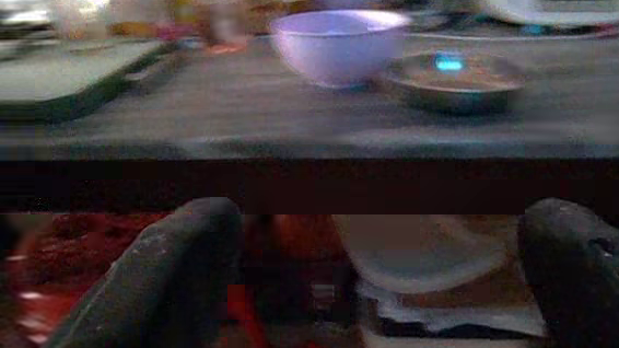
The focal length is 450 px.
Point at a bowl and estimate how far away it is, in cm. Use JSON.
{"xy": [334, 48], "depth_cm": 40.8}
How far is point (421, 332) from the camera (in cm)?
78.2
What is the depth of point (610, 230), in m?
0.08
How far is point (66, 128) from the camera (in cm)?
39.1
